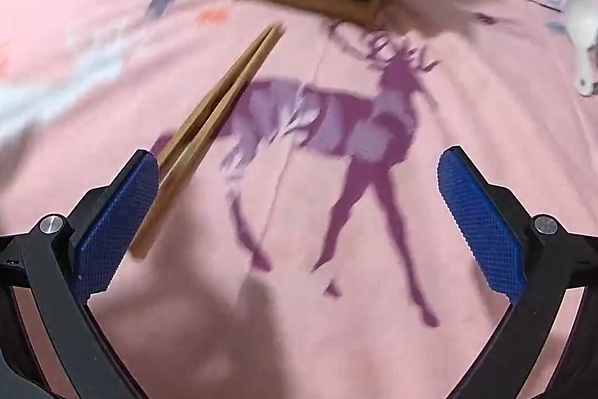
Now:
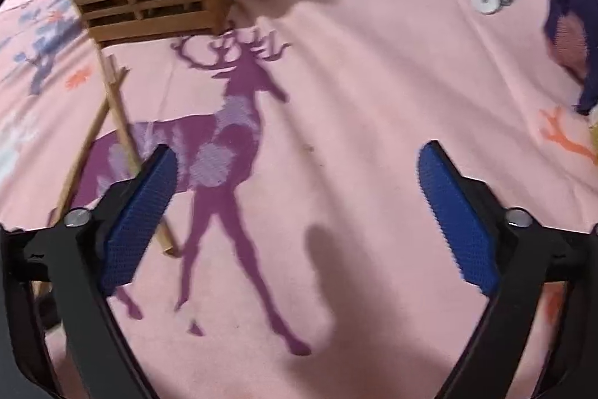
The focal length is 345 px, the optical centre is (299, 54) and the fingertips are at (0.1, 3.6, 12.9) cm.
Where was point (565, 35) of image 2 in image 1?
out of view
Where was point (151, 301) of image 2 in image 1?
[286, 256]
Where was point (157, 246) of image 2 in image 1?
[301, 202]
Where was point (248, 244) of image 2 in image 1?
[399, 218]
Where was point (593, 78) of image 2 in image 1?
out of view
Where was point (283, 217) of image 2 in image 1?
[432, 202]
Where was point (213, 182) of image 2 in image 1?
[368, 157]
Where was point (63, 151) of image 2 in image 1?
[191, 79]
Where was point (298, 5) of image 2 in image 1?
[446, 33]
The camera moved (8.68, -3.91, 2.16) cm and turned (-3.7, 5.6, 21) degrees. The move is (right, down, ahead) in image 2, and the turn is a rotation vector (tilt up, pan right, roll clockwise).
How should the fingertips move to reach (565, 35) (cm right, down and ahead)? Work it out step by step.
Same point in image 1: out of view, so can't triangulate
Depth by eye ~ 16.6 cm
Right of the camera ~ 16.4 cm
Down from the camera ~ -1.1 cm
From the fingertips = (right, down, depth) - fingertips = (16.4, -1.1, 16.6) - (0.1, 3.6, 12.9) = (16.3, -4.7, 3.7) cm
Between the fingers? no
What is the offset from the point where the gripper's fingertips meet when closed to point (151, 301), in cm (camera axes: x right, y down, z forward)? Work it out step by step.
Same point in image 1: (286, 256)
Lens distortion: too large to triangulate
Depth by eye ~ 12.9 cm
Right of the camera ~ -7.5 cm
Down from the camera ~ 12.5 cm
From the fingertips = (right, down, depth) - fingertips = (-7.5, 12.5, 12.9) - (0.1, 3.6, 12.9) = (-7.6, 8.9, 0.0) cm
Between the fingers? no
